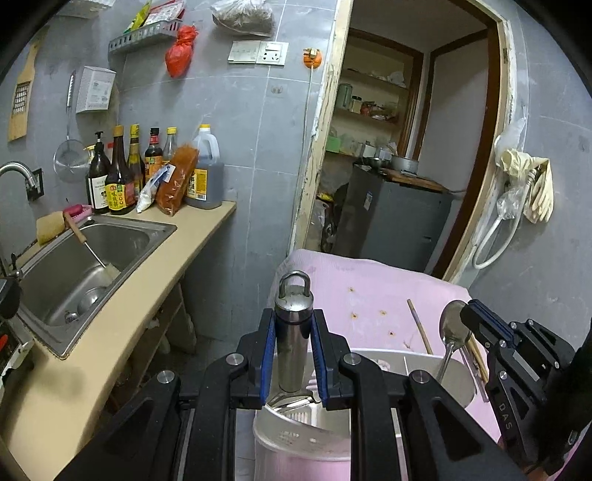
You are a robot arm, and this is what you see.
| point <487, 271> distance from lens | 73 cm. |
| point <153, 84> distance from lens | 50 cm. |
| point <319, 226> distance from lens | 169 cm. |
